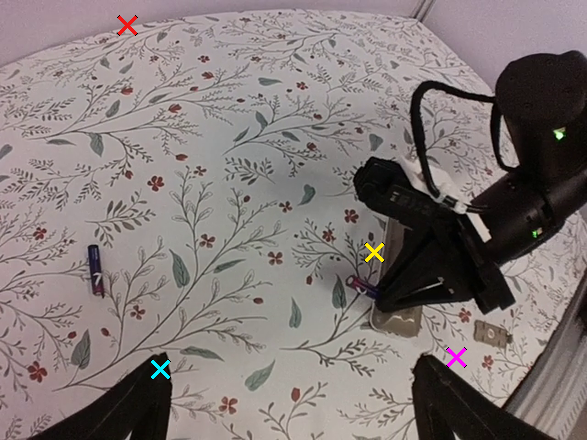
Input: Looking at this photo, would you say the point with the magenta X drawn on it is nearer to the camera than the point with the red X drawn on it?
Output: Yes.
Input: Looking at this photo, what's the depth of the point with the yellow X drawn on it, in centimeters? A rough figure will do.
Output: 30cm.
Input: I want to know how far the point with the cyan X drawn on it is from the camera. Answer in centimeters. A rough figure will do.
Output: 9cm.
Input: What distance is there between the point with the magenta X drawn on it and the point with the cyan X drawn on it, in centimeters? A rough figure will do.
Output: 29cm.
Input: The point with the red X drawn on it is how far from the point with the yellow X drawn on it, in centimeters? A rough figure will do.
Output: 50cm.
